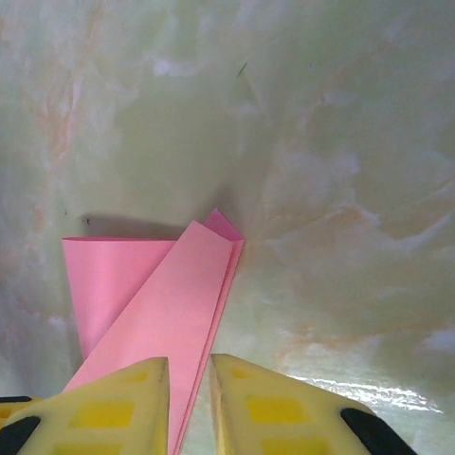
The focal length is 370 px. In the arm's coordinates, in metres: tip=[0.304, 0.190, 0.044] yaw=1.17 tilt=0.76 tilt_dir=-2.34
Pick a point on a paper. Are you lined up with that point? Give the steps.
Paper: at (170, 296)
Going straight down, the gripper lands at: (255, 327)
Gap right in the picture ≈ -0.029 m
Gap up in the picture ≈ 0.006 m
Picture right, in the arm's axes = (cos(yaw), sin(yaw)) = (cos(1.17), sin(1.17)) = (0.390, 0.921)
Picture up, in the arm's axes = (-sin(yaw), cos(yaw)) = (-0.921, 0.390)
Move = gap right × picture right + gap up × picture up = -0.029 × (0.390, 0.921) + 0.006 × (-0.921, 0.390) = (-0.017, -0.024) m
New position = tip + move = (0.304, 0.190) + (-0.017, -0.024) = (0.287, 0.166) m
Distance to move = √((-0.017)² + (-0.024)²) = 0.029 m
Lined up (within 0.02 m)? 0.029 ≥ 0.02, so no
